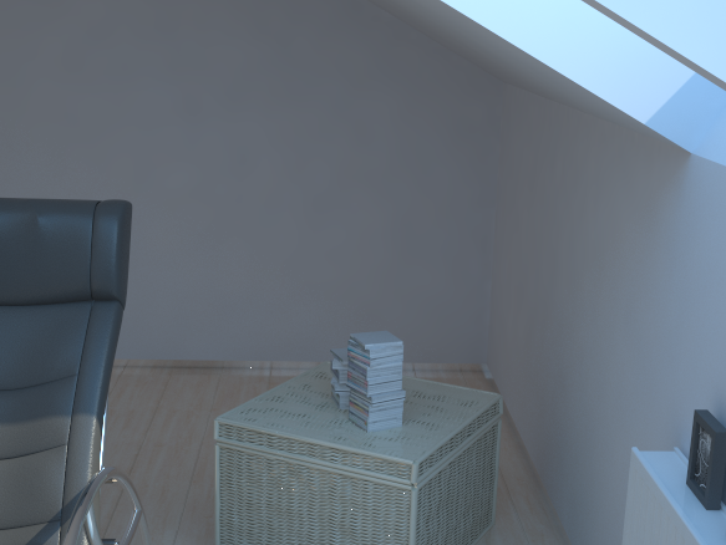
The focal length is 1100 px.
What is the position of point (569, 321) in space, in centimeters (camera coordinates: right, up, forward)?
(74, -18, 392)

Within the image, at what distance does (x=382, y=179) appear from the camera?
18.3ft

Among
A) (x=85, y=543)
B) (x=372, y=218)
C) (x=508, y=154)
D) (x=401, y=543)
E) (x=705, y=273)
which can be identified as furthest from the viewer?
(x=372, y=218)

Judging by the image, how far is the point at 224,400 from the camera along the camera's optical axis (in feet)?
17.3

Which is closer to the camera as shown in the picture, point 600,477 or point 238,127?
point 600,477

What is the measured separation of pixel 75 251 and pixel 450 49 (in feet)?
8.73

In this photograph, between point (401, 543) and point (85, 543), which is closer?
point (85, 543)

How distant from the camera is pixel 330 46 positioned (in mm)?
5420

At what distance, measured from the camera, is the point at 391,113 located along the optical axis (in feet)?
18.1

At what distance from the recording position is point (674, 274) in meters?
2.77

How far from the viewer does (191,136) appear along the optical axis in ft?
18.0

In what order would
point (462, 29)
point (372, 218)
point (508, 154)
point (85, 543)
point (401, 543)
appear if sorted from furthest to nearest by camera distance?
point (372, 218)
point (508, 154)
point (401, 543)
point (462, 29)
point (85, 543)

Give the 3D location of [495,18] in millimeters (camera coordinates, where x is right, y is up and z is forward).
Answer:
(307, 589, 2584)

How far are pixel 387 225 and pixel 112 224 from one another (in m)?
2.60

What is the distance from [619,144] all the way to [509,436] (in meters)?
1.94

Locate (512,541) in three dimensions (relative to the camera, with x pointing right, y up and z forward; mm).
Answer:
(535, -965, 3894)

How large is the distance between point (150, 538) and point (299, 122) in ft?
8.29

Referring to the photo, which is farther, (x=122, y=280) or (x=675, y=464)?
(x=122, y=280)

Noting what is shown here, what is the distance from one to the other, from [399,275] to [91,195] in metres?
1.58

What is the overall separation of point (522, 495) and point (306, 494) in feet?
3.70

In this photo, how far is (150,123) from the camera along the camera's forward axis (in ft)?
18.0

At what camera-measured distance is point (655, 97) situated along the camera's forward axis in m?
2.64

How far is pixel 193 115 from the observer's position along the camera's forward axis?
547cm
